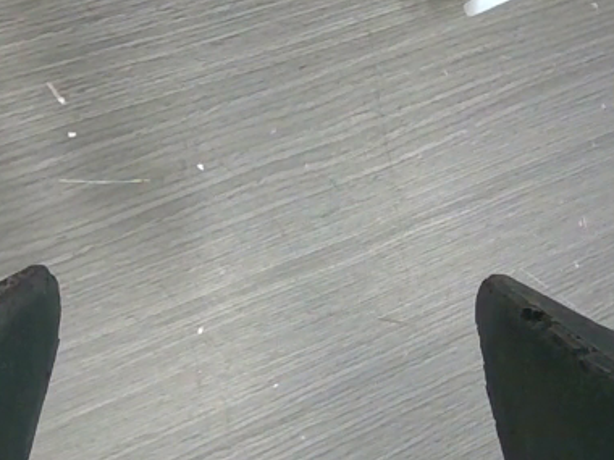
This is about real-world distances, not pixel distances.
Kindly provide the distance between point (102, 423) and point (152, 226).
Answer: 88 millimeters
how far away is point (462, 167) from the camera in this shot
Answer: 348 millimeters
please estimate depth for point (233, 457)
Answer: 325 millimeters
Camera distance of point (102, 423)?
Answer: 302 millimeters
